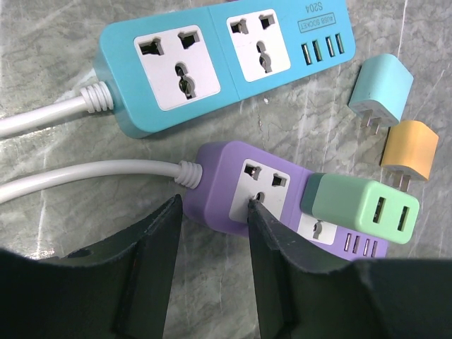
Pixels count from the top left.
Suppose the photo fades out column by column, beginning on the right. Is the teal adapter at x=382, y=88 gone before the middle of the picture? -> yes
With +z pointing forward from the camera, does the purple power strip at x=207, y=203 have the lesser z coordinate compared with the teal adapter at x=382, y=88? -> yes
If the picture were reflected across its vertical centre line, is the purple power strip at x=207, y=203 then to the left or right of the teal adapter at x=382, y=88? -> right
